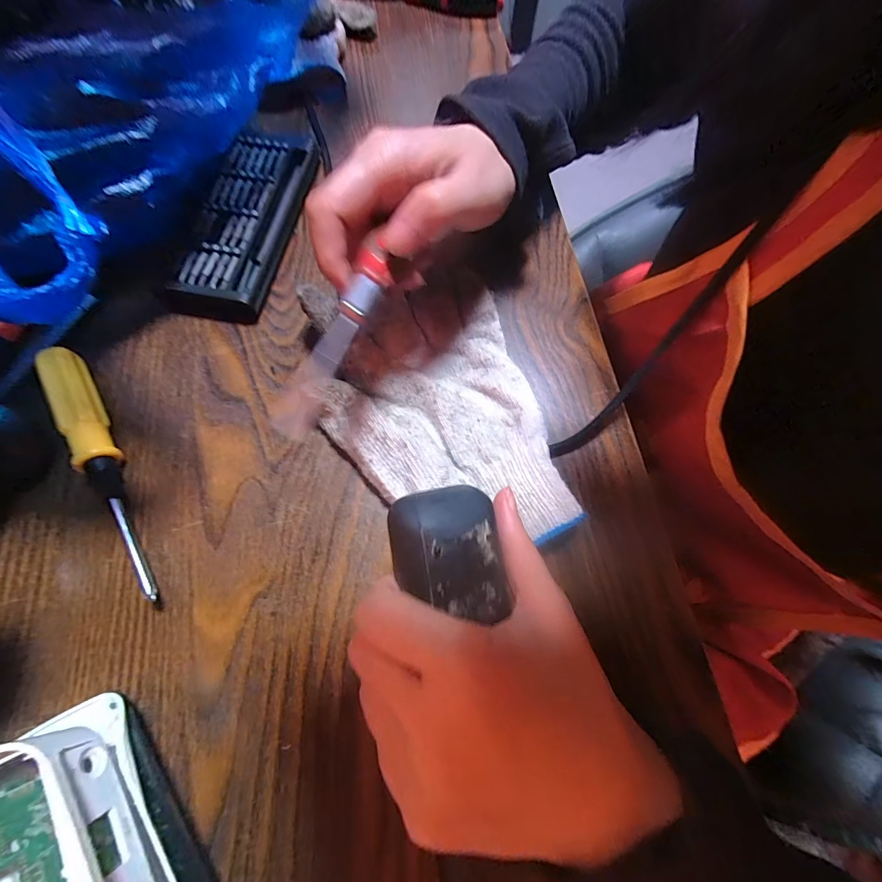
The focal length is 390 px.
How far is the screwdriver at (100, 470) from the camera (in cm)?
20.5
